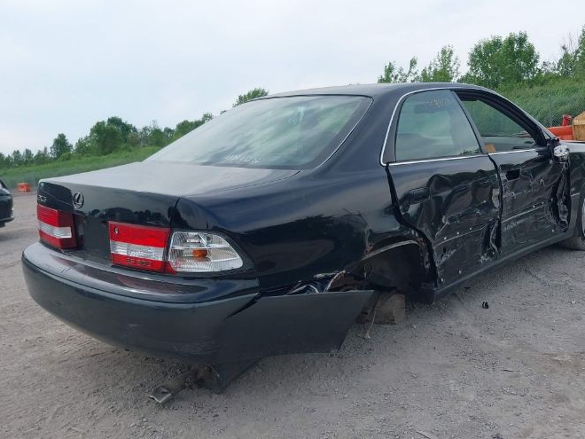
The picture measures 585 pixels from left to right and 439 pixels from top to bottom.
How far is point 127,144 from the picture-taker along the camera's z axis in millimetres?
70152

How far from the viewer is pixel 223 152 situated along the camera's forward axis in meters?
3.34

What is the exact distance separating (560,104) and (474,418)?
26.3m

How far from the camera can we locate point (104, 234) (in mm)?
2801

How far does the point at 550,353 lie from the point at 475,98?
6.01 ft

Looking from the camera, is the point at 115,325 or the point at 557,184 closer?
the point at 115,325

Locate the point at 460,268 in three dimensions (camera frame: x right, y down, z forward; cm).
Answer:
(103, 30, 350)

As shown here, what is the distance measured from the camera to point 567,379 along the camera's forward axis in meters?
2.85

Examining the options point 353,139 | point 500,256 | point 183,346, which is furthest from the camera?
point 500,256

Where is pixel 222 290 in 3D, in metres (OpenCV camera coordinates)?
(-0.29, 0.30, 2.44)

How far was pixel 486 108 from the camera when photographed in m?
4.22

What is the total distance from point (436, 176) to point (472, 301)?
3.86 feet

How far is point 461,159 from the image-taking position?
11.6ft

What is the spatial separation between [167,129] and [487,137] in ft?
216

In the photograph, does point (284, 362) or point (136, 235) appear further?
point (284, 362)

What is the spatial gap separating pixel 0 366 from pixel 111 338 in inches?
50.1

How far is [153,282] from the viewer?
2.53 metres

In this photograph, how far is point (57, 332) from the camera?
3.96m

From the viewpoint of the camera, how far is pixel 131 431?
8.85 feet

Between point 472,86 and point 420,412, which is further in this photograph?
point 472,86

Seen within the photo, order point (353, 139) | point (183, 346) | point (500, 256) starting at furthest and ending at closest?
point (500, 256) > point (353, 139) > point (183, 346)

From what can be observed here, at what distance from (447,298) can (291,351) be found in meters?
1.77

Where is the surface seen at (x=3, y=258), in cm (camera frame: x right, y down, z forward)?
(-337, 46, 690)
